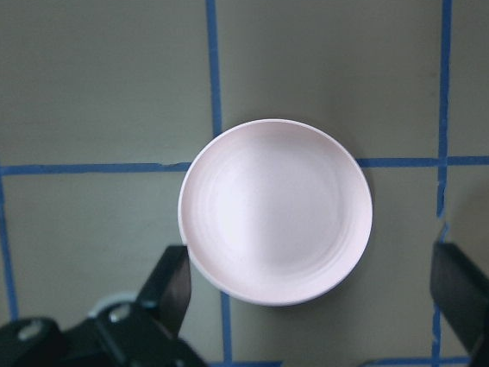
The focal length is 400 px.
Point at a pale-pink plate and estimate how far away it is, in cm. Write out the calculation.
Position in the image: (276, 209)
Edges: (207, 145), (341, 279)
Span in pixels = sqrt((341 - 207)**2 + (279 - 145)**2) = 190 px
True span ~ 19.9 cm
Distance from the camera = focal length * true span / span in pixels = 400 * 19.9 / 190 = 41.9 cm
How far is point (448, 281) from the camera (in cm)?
13.2
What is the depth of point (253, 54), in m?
0.419
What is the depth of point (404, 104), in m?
0.426
